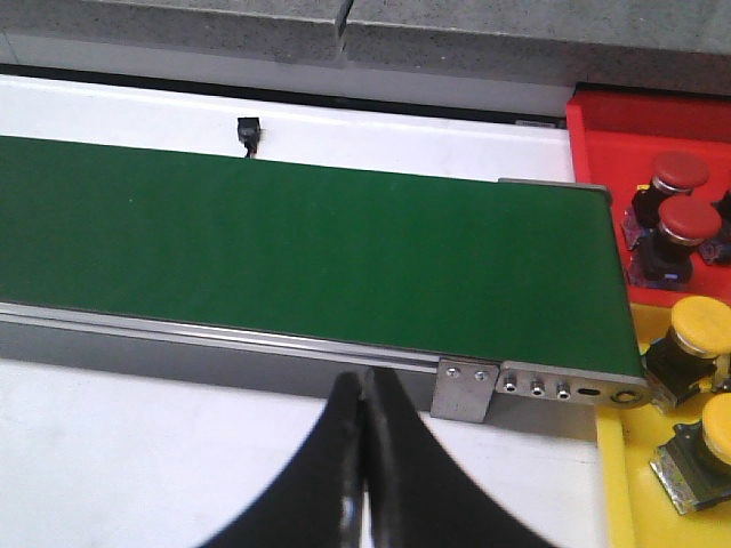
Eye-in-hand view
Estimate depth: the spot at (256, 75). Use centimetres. The depth is 58 centimetres.
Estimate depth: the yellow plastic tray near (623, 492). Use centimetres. The depth is 30 centimetres.
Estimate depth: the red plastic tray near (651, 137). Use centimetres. The depth is 54 centimetres.
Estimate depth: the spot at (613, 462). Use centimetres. The depth is 31 centimetres.
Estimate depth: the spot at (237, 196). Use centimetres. The depth is 39 centimetres.
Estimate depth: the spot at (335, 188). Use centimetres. The depth is 40 centimetres.
